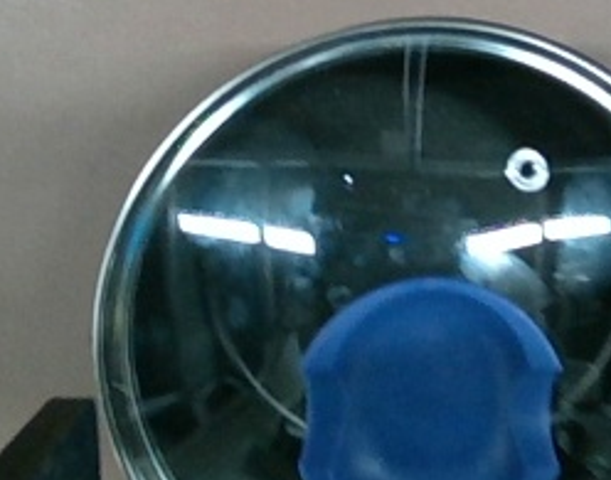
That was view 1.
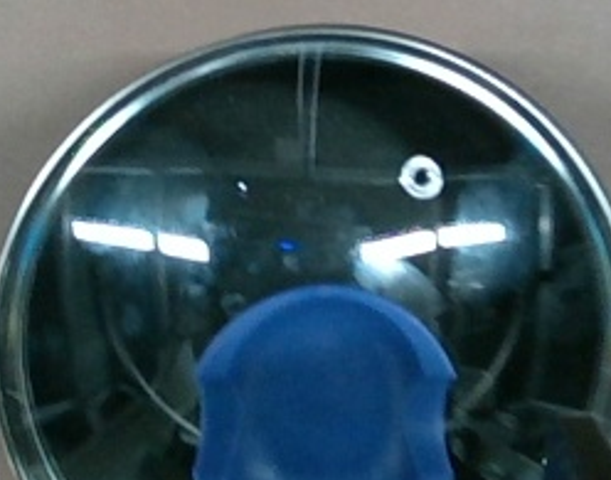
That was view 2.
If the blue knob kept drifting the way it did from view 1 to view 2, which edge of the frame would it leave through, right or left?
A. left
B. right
A. left
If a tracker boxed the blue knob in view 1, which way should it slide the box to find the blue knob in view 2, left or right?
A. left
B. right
A. left
